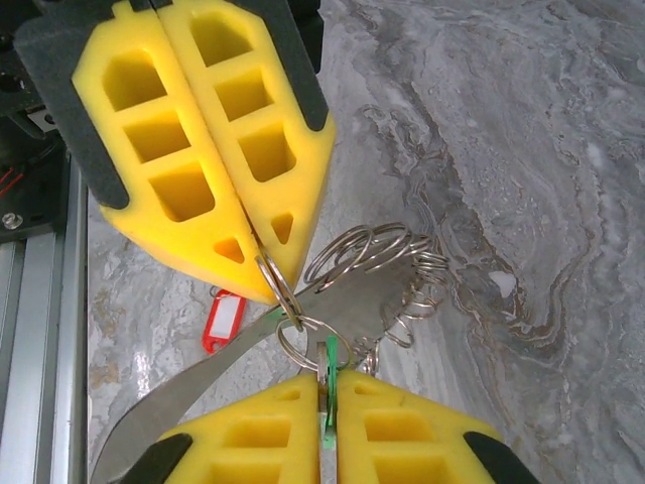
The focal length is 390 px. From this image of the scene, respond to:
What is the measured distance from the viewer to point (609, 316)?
272mm

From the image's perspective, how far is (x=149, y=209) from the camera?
3.04 inches

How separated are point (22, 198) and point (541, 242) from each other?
16.74 inches

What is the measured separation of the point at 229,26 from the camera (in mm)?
82

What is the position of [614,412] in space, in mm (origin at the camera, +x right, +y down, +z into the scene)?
(176, 103, 236)

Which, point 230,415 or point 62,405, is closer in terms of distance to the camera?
point 230,415

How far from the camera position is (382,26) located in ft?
1.634

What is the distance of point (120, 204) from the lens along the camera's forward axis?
76mm

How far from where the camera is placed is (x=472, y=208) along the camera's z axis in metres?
0.328

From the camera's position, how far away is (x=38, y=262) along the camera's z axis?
30.2 centimetres

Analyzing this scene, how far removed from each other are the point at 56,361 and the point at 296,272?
0.826ft

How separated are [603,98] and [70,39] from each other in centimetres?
49.3

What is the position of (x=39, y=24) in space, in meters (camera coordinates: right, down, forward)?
(-0.055, -0.042, 0.075)

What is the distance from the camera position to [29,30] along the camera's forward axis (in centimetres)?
7.4

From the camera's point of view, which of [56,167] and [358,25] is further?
[358,25]

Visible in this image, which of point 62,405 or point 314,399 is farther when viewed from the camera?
point 62,405

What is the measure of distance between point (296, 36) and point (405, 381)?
0.717 feet
